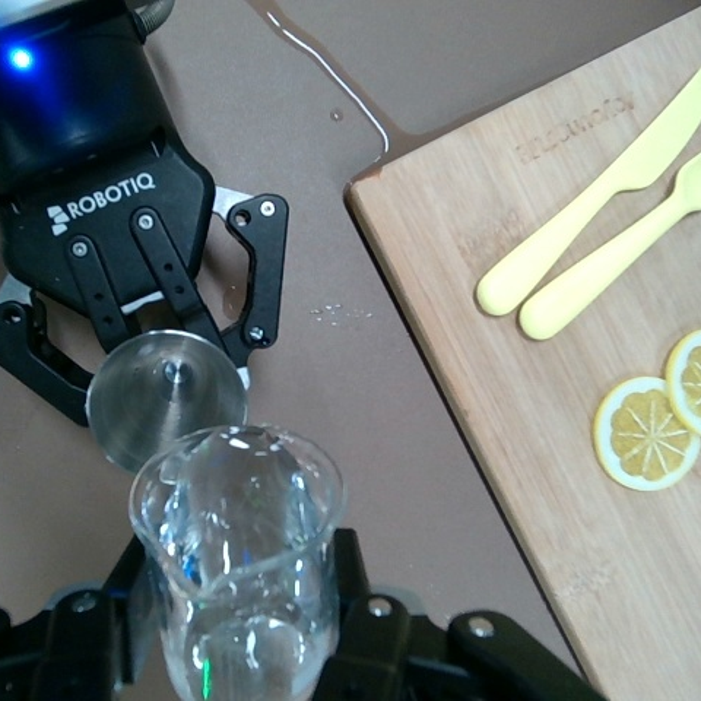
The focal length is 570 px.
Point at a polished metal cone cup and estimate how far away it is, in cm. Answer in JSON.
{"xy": [164, 386], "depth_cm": 16.2}
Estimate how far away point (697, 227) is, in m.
0.291
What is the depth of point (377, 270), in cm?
29.6
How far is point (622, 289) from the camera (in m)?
0.288
